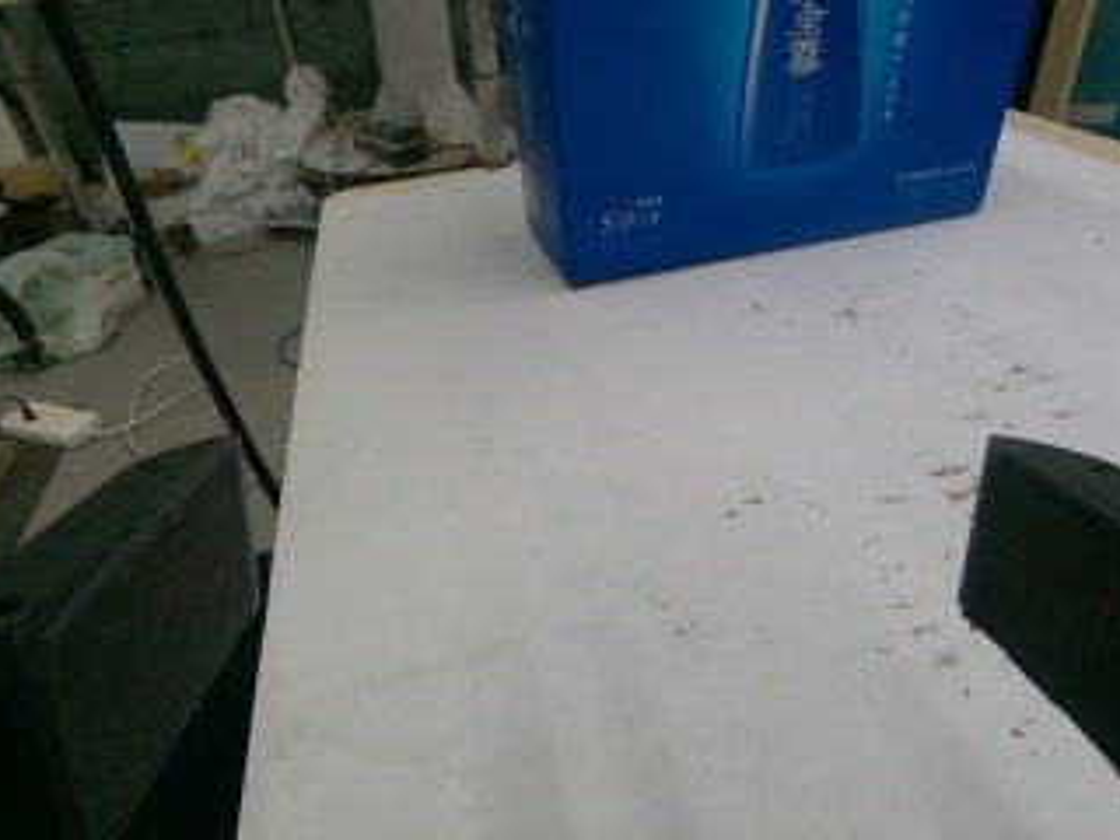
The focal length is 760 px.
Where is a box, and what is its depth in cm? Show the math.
Position in the image: (740, 127)
Edge pixels: (519, 141), (995, 141)
Apparent span = 995 - 519 = 476 px
Physical span ≈ 25.5 cm
Distance = focal length · physical span / apparent span = 760 · 25.5 / 476 = 40.7 cm
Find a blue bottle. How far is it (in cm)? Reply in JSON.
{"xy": [806, 57], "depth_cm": 36.1}
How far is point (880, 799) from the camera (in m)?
0.171
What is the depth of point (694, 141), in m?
0.372
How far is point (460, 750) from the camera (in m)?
0.192
